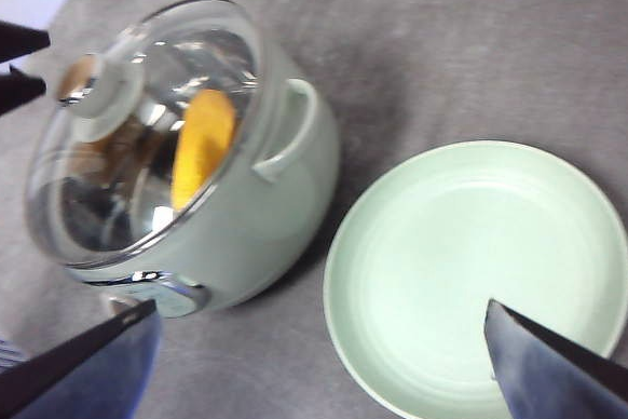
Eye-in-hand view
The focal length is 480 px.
- What forward advance puts the fingertips level with the yellow-orange corn at pixel (206, 146)? Give it in centimeters.
= 30.1
- Is the gripper currently to the right of the yellow-orange corn at pixel (206, 146), so that it must move left?
= yes
